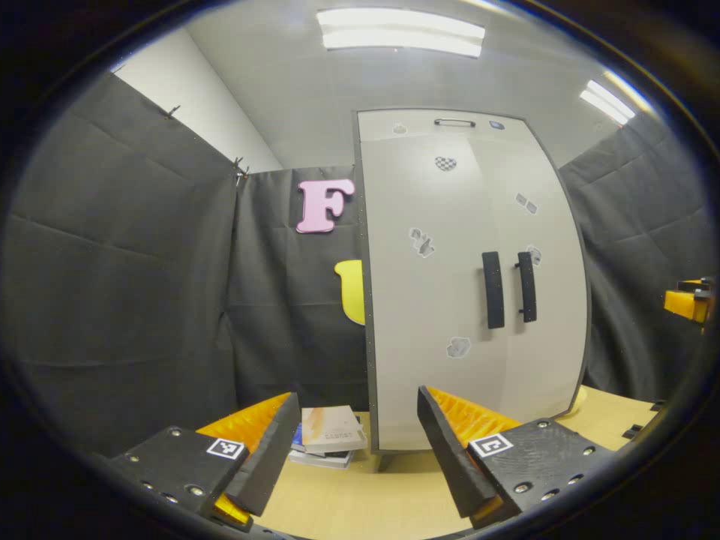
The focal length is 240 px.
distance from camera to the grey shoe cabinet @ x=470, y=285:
46.1cm.
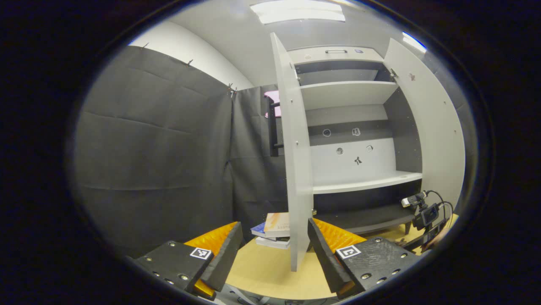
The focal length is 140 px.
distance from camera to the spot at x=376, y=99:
51.3cm.
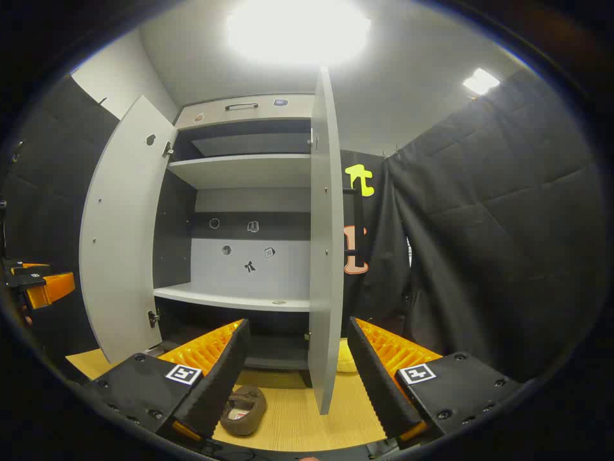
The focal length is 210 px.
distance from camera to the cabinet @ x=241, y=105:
55.7cm.
